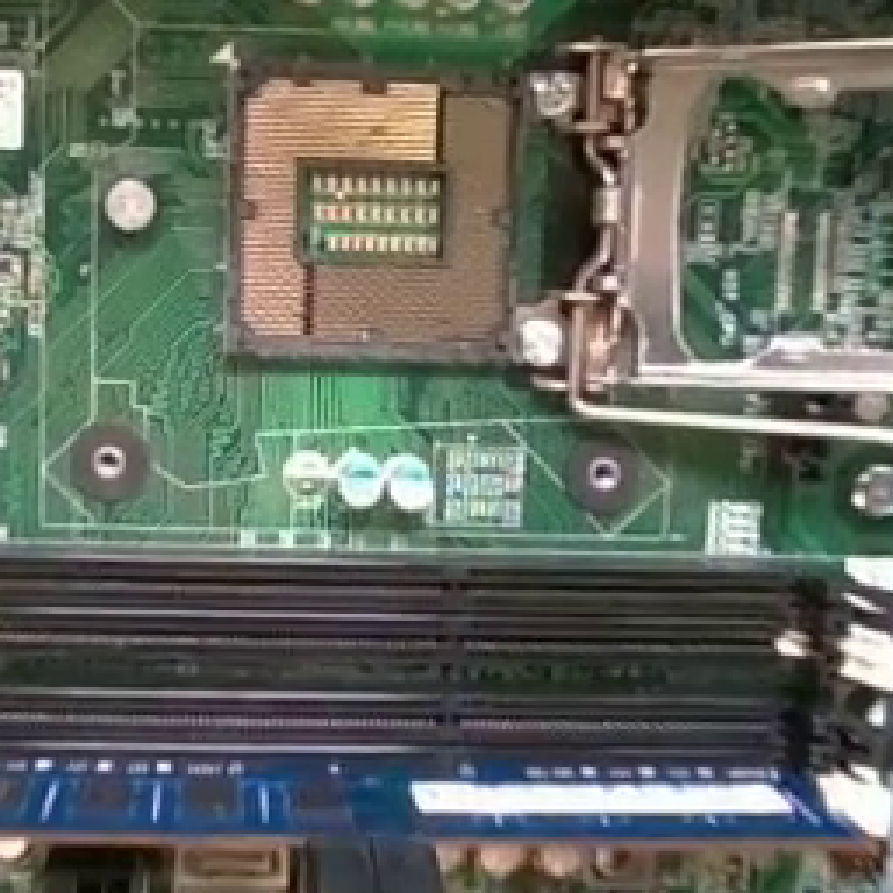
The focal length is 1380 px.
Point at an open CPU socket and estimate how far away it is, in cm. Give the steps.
Pixel: (378, 211)
Edge pixels: (367, 357), (376, 71)
Apparent size = sqrt((376 - 367)^2 + (357 - 71)^2) = 286 px
True size: about 4.1 cm
Depth = focal length * true size / apparent size = 1380 * 4.1 / 286 = 19.8 cm
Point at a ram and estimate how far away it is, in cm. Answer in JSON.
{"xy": [200, 800], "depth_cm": 19.6}
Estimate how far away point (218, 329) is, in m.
0.206
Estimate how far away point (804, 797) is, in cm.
20.1
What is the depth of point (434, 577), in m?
0.207
